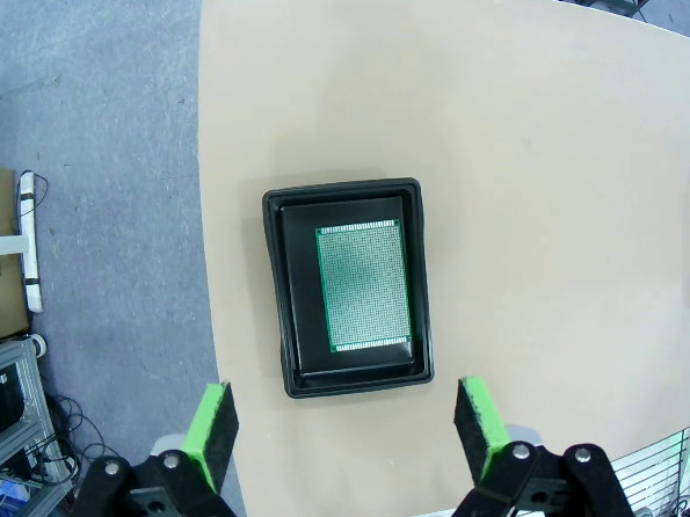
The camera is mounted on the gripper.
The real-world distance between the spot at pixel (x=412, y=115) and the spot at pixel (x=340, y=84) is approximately 7.6 cm.
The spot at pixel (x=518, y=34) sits 39.0 cm from the camera.
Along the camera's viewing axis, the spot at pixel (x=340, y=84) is 38.1 cm out.
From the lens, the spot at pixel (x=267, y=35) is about 37.2 cm away.
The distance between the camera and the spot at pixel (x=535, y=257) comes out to 40.9 cm.
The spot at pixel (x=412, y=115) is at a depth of 38.9 cm.
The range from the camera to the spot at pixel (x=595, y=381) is 42.7 cm.
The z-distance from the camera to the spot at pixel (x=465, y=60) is 38.8 cm.
